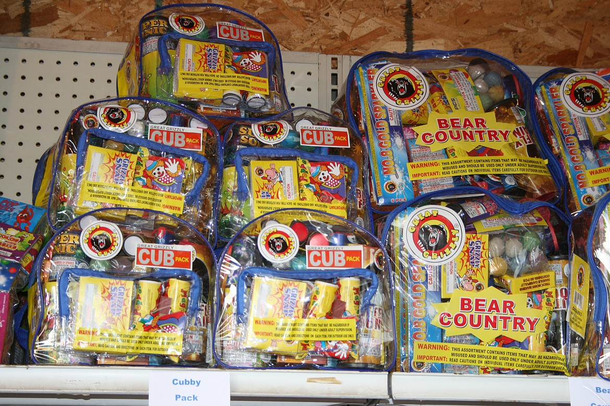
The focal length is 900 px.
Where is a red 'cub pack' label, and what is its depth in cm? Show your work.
Location: (164, 255)
Opposite edges: (135, 254), (192, 257)
Apparent size = √((192 − 135)² + (257 − 254)²) = 57 px
Real size ≈ 10.0 cm
Distance from the camera = focal length × real size / apparent size = 900 × 10.0 / 57 = 157.9 cm
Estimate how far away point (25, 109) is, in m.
2.089
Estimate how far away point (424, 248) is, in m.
1.682
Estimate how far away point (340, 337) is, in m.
1.540
